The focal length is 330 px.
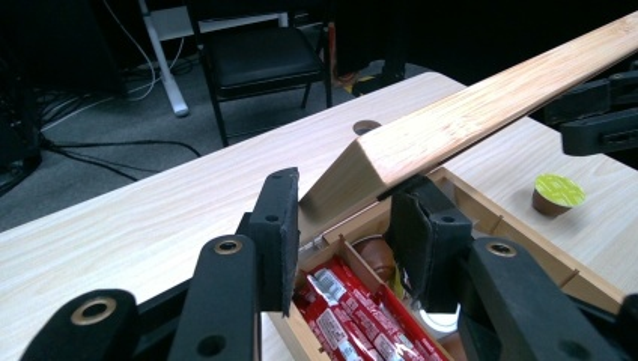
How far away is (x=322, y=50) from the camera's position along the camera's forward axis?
4.011ft

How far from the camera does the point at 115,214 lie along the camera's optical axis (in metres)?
0.404

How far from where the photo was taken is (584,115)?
244 millimetres

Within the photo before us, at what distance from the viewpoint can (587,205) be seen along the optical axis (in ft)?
1.359

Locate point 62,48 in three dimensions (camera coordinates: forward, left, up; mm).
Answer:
(1443, 1143, 588)

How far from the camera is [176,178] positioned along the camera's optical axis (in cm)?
45.1

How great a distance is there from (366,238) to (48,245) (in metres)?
0.360

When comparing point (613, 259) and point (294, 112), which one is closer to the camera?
point (613, 259)

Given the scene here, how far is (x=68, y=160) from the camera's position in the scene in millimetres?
1408

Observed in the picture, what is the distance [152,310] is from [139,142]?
5.430 ft

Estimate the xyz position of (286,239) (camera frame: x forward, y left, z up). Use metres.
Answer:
(0.077, 0.008, -0.014)

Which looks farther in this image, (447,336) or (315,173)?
(315,173)

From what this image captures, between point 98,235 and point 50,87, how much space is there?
1772 millimetres

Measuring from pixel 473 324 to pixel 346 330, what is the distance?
18.4cm

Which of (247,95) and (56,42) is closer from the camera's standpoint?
(247,95)

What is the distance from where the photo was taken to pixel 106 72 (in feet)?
4.903

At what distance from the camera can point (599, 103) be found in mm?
236
